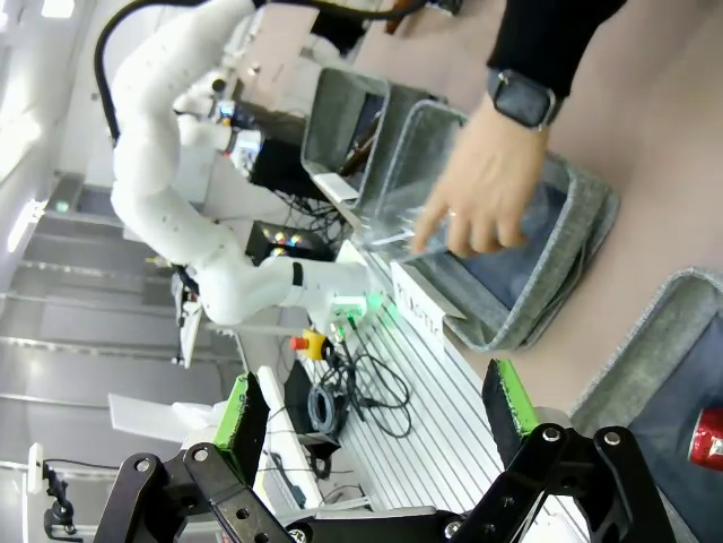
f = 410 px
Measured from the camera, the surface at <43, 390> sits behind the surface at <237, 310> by 1.460 m.
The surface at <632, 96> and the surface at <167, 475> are 0.521 m apart.
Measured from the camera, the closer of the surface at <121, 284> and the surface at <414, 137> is the surface at <414, 137>.
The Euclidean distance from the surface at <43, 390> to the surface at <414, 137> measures 3.111 m.
